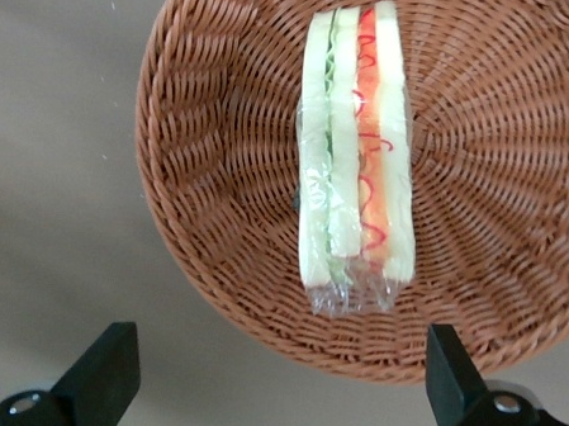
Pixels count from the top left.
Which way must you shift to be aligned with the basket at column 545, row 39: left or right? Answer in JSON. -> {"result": "right"}
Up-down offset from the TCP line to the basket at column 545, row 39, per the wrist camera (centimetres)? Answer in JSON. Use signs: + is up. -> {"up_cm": 10.8}
